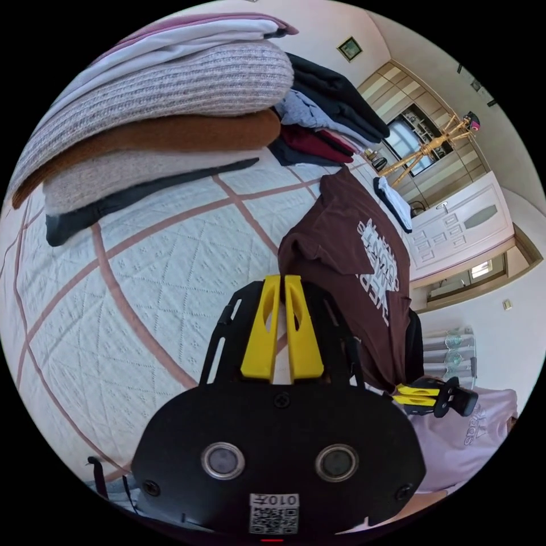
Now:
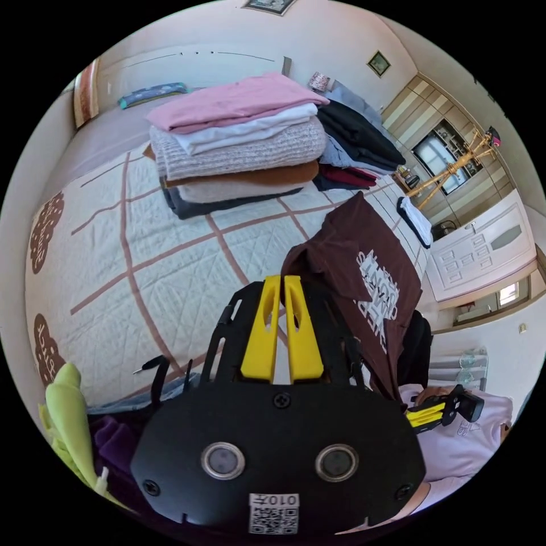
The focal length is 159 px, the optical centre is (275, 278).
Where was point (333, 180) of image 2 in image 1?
[300, 150]
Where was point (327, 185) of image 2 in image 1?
[293, 157]
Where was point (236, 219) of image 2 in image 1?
[138, 223]
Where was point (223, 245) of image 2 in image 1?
[113, 280]
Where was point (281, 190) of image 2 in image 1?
[218, 162]
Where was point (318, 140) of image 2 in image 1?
[278, 70]
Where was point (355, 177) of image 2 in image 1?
[330, 147]
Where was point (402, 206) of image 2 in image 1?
[380, 186]
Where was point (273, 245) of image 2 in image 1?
[204, 262]
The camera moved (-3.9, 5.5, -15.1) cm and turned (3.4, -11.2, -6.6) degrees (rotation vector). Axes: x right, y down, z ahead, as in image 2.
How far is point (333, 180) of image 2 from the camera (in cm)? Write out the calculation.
Match in image 1: (300, 150)
Lens distortion: too large to triangulate
Depth ≈ 44.1 cm
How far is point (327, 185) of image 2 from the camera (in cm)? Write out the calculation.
Match in image 1: (293, 157)
Lens distortion: too large to triangulate
Depth ≈ 44.7 cm
